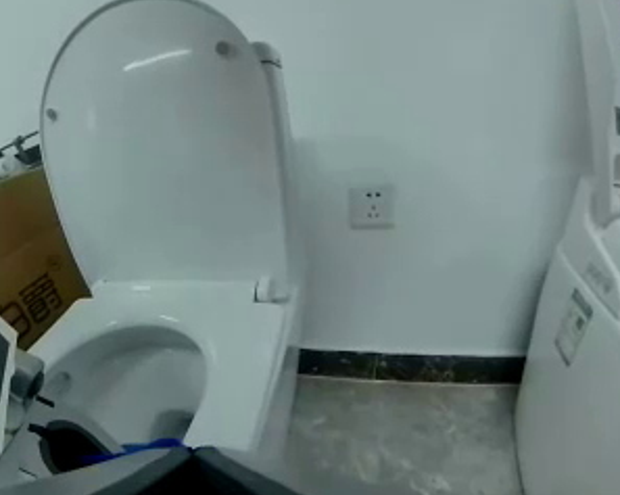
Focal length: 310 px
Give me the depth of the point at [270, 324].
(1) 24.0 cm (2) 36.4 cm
2
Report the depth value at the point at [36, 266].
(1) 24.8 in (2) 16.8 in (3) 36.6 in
2
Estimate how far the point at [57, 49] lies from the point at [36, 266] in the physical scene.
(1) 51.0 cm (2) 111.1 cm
1
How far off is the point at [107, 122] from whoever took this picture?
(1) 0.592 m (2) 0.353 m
2
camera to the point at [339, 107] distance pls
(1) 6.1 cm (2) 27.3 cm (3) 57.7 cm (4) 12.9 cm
3
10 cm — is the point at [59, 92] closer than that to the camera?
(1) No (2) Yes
1
